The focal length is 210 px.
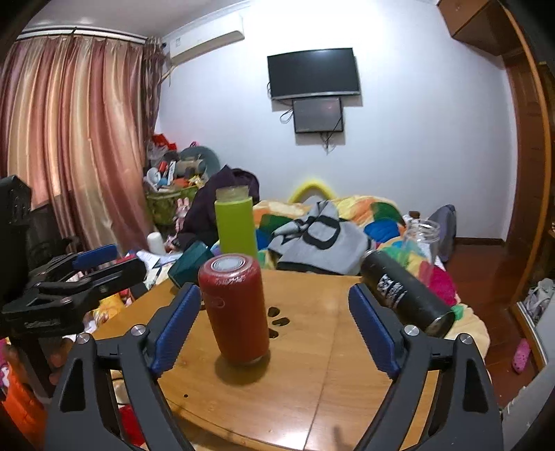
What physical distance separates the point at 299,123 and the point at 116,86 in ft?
6.027

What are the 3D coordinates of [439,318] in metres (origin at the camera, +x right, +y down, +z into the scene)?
(0.188, 0.099, 0.171)

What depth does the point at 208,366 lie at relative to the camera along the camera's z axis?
0.216m

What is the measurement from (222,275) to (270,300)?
7.57 inches

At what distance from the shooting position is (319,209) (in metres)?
0.748

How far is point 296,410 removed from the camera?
0.512 ft

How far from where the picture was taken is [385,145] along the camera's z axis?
149.2 centimetres

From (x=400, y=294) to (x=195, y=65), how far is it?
2.535 meters

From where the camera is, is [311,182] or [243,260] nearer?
[243,260]

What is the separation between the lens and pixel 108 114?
1.256 metres

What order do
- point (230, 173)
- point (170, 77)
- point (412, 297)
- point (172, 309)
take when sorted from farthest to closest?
point (170, 77)
point (230, 173)
point (412, 297)
point (172, 309)

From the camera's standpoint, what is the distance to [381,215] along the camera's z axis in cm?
85.7

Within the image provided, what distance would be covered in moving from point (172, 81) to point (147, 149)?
847 mm

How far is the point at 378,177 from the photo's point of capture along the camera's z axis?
1614 mm

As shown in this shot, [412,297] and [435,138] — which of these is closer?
[412,297]

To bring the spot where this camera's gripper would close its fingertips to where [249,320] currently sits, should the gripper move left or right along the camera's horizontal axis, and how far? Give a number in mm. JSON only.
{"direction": "left", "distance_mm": 23}

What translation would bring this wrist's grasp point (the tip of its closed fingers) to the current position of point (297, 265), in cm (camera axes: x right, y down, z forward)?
(6.1, 5.2, 40.8)

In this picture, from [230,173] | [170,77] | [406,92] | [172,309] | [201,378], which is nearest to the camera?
[172,309]

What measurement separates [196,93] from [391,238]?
7.163 feet

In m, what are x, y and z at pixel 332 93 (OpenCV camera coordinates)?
(0.478, -1.094, 1.417)

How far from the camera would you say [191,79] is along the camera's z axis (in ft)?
5.728

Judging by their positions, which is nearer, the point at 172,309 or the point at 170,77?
the point at 172,309

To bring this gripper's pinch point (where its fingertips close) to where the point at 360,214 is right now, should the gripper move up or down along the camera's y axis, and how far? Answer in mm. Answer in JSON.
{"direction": "up", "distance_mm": 112}

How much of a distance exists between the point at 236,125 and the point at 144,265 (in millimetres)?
1984

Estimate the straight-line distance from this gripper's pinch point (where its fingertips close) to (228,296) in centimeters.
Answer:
6.3

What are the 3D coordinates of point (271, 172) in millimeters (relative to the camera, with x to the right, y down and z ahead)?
(-9, -525, 1910)

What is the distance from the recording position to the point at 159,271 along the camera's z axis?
0.816 metres
